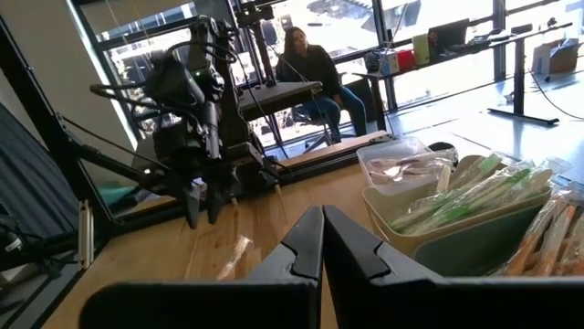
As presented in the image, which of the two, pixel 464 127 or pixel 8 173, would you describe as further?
pixel 464 127

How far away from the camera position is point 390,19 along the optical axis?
3372 millimetres

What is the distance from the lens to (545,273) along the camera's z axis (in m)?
0.256

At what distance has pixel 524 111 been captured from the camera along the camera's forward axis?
2.785 metres

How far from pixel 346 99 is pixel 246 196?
229.2cm

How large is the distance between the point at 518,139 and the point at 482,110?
3.020 ft

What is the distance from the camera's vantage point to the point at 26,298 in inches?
80.96

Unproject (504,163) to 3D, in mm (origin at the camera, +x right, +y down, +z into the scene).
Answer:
(276, -1, 396)

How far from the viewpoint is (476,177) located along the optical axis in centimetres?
40.6

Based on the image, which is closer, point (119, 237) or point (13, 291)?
point (119, 237)

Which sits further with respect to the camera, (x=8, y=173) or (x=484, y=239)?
(x=8, y=173)

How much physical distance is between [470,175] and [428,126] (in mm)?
2990

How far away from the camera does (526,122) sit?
8.657 feet

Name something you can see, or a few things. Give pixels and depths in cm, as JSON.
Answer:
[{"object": "seated person", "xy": [314, 74], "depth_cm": 270.2}]

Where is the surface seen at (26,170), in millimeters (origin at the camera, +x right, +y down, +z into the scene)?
(-2228, 52, 2418)

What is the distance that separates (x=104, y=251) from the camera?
25.12 inches

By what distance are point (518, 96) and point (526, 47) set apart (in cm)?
42.4

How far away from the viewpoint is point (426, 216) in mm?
398
